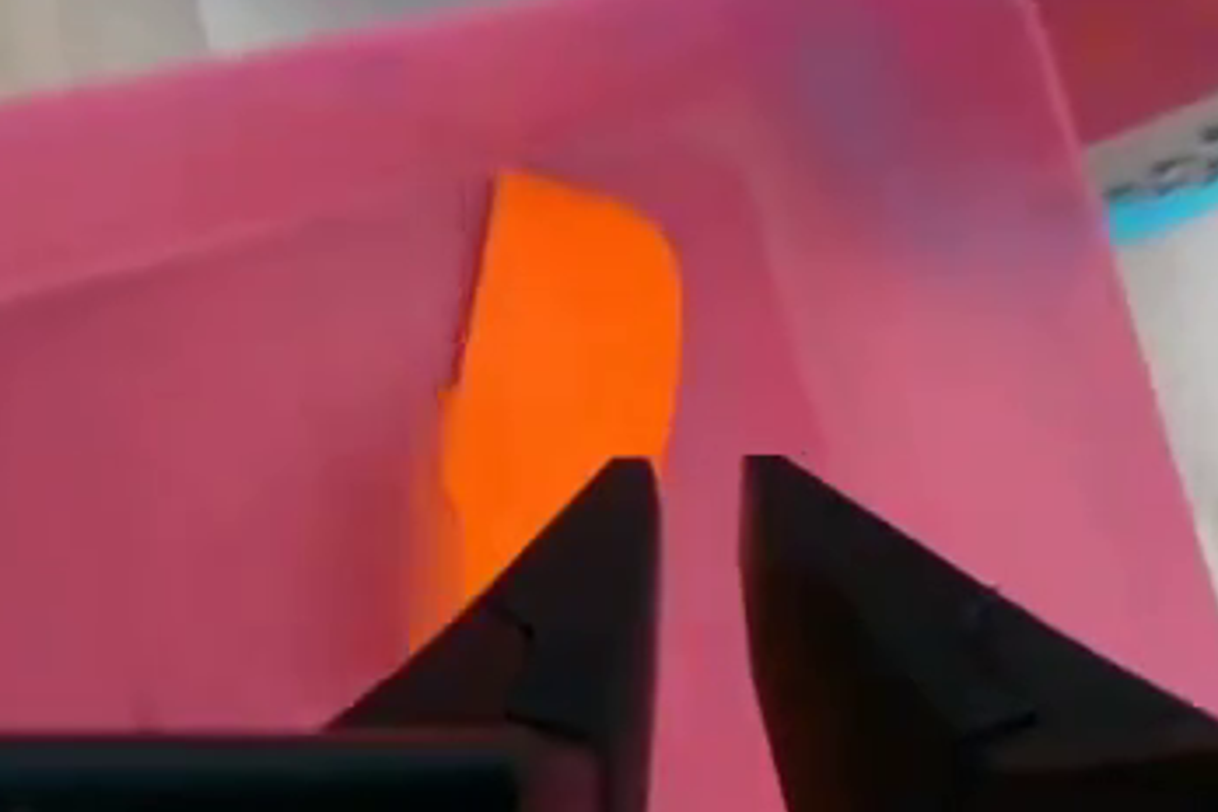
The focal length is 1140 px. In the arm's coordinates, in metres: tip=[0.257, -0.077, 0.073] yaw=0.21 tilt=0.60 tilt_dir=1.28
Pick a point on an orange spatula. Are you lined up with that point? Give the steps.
Orange spatula: at (579, 344)
Where the gripper would land if lowered vertically: (502, 496)
Error right in the image ≈ 0.013 m
Error up in the image ≈ 0.025 m
Image right, in the arm's axes = (cos(yaw), sin(yaw)) = (cos(0.21), sin(0.21)) = (0.978, 0.208)
Image up, in the arm's axes = (-sin(yaw), cos(yaw)) = (-0.208, 0.978)
Move = error right * image right + error up * image up = 0.013 * (0.978, 0.208) + 0.025 * (-0.208, 0.978) = (0.008, 0.027) m
Goal = tip + move = (0.257, -0.077) + (0.008, 0.027) = (0.265, -0.050) m
Distance to move = sqrt(0.008^2 + 0.027^2) = 0.028 m
Lined up (within 0.02 m)? 0.028 >= 0.02, so no
